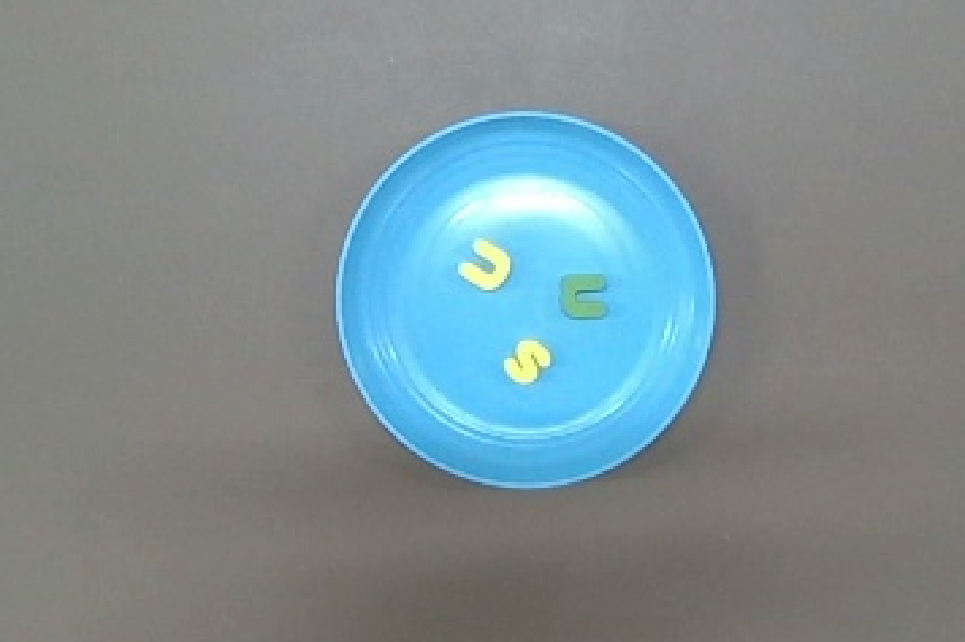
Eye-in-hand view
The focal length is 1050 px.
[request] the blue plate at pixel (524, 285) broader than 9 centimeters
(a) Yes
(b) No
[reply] (a) Yes
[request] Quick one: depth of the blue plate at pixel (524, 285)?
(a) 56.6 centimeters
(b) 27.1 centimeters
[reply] (a) 56.6 centimeters
